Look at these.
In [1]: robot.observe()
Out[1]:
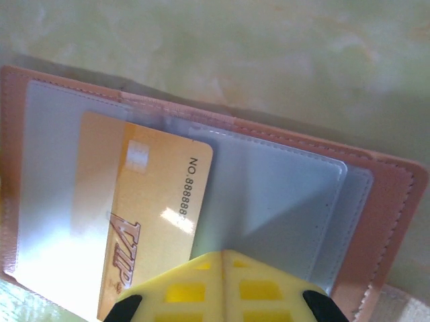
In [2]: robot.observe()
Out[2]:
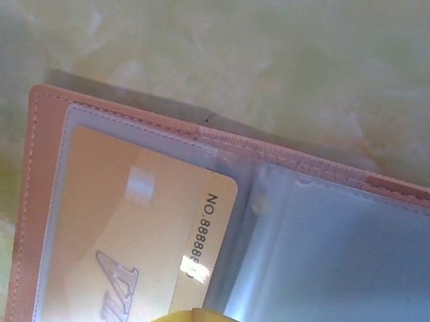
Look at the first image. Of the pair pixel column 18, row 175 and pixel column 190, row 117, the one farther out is pixel column 18, row 175.
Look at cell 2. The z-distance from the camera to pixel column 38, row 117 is 119 millimetres.
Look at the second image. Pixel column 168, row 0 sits 107 millimetres from the camera.
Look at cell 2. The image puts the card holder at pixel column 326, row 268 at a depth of 97 millimetres.
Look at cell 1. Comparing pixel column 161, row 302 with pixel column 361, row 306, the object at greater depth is pixel column 361, row 306.
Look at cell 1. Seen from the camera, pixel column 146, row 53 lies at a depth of 97 millimetres.
